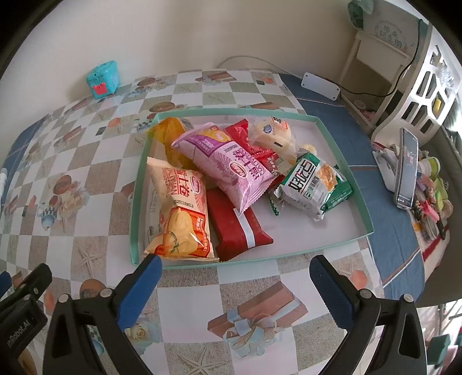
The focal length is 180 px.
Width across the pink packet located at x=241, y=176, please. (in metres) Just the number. 0.042
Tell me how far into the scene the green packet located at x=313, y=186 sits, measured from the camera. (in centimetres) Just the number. 17.4
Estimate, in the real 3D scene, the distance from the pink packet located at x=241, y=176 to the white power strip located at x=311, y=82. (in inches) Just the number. 18.3
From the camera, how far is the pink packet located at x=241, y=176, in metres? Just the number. 0.155
